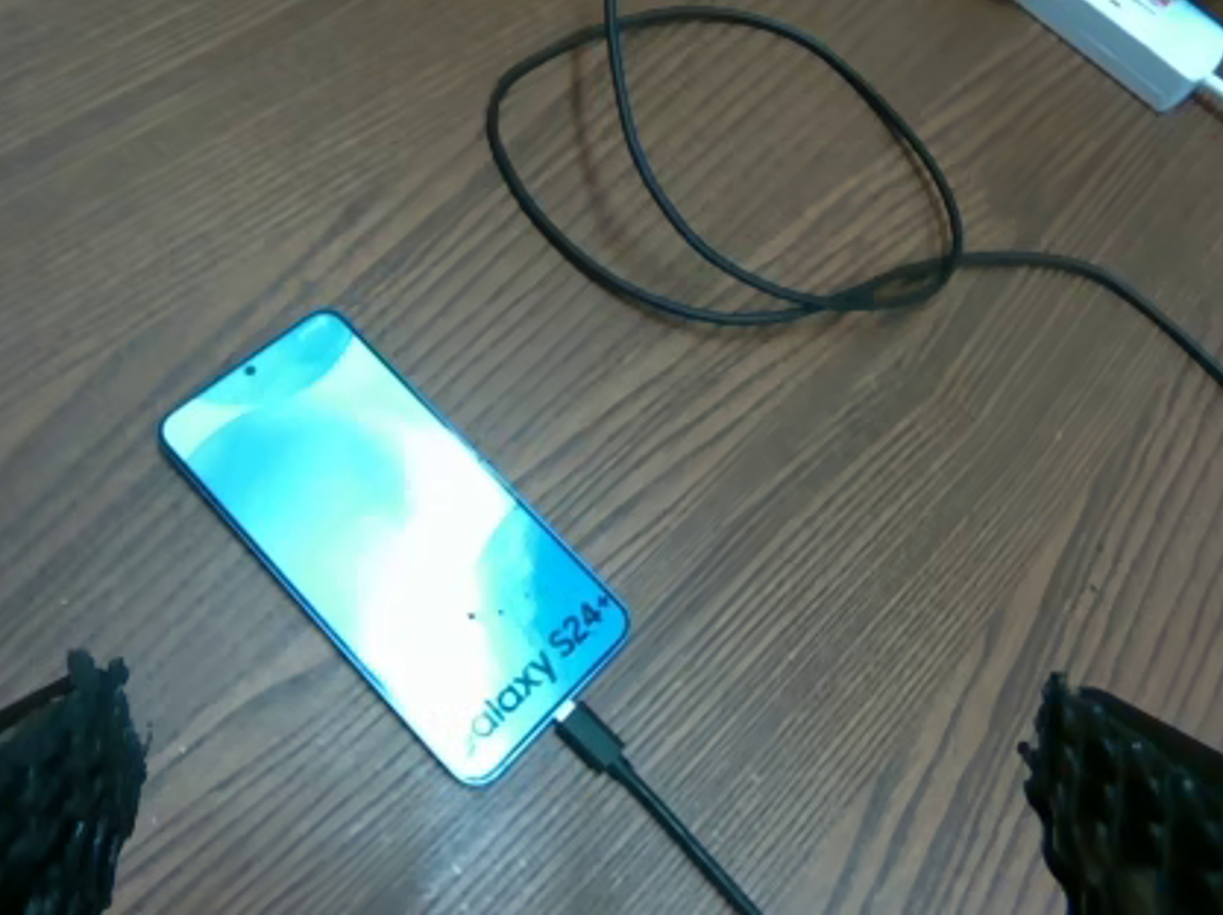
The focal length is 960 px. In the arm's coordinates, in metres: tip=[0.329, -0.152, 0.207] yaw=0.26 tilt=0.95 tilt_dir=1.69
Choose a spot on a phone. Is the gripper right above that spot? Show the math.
Phone: at (479, 623)
Spot straight below the gripper: (447, 826)
Error right in the picture ~ 0.006 m
Error up in the picture ~ 0.060 m
Picture right, in the arm's axes = (cos(yaw), sin(yaw)) = (cos(0.26), sin(0.26)) = (0.966, 0.257)
Picture up, in the arm's axes = (-sin(yaw), cos(yaw)) = (-0.257, 0.966)
Move = error right * picture right + error up * picture up = 0.006 * (0.966, 0.257) + 0.060 * (-0.257, 0.966) = (-0.010, 0.060) m
New position = tip + move = (0.329, -0.152) + (-0.010, 0.060) = (0.319, -0.092) m
Distance to move = sqrt((-0.010)**2 + 0.060**2) = 0.061 m
Lined up (within 0.02 m)? 0.061 >= 0.02, so no
